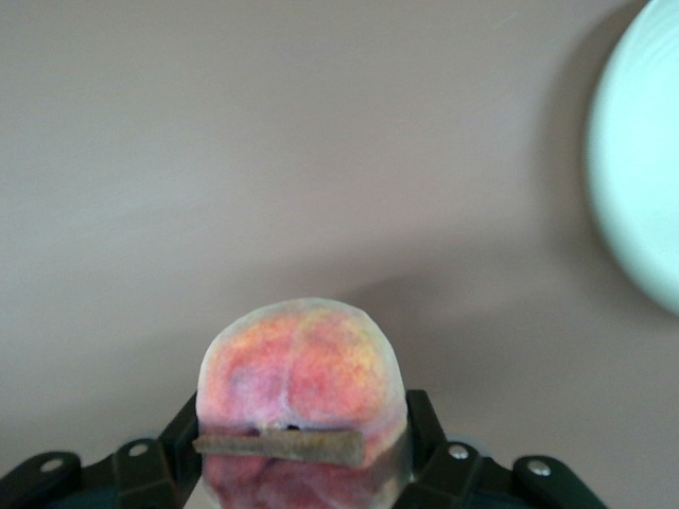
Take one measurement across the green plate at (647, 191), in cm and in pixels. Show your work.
Physical size ≈ 15.8 cm
Edge pixels: (631, 23), (631, 279)
Size in pixels = 279 − 23 = 256 px
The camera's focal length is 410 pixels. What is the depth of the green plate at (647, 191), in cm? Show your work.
Distance from the camera = focal length × physical size ÷ size in pixels = 410 × 15.8 ÷ 256 = 25.3 cm
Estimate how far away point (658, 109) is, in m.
0.261
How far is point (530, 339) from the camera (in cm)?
26.7
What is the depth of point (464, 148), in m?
0.256
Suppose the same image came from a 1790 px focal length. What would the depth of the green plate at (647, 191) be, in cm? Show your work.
Distance from the camera = focal length × physical size ÷ size in pixels = 1790 × 15.8 ÷ 256 = 110.5 cm
